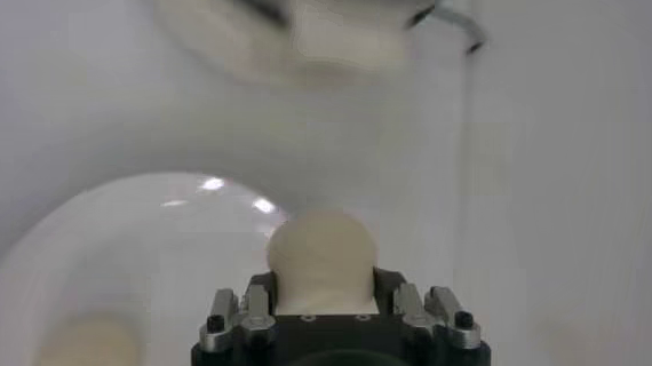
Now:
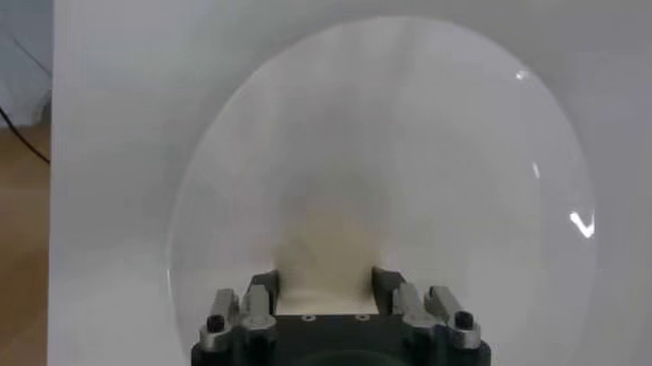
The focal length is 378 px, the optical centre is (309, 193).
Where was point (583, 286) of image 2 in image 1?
hidden
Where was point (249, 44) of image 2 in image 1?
[57, 185]
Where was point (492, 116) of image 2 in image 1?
[251, 233]
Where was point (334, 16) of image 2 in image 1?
[129, 164]
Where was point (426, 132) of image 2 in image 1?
[199, 245]
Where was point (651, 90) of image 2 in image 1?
[382, 208]
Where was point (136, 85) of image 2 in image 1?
out of view
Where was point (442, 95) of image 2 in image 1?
[211, 220]
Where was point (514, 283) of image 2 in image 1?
hidden
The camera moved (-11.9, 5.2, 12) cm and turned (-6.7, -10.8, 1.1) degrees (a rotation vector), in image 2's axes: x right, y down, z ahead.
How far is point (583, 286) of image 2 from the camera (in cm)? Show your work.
In image 1: hidden, so can't triangulate
Estimated depth ≈ 30.8 cm
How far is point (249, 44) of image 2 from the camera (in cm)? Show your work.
In image 1: (57, 185)
Lens distortion: small
With the camera's turn undone = (57, 185) rotated by (6.7, 10.8, -1.1) degrees = (147, 147)
Parallax in y = 147 − 44 = 103 px
Pixels from centre = 147 − 193 = -46 px
Depth = (focal length × move down − pixels from centre × move ahead) ÷ parallax = (378 × 5.2 − (-46) × 12) ÷ 103 = (1965.6 − (-552)) ÷ 103 = 2517.6 ÷ 103 = 24.4 cm
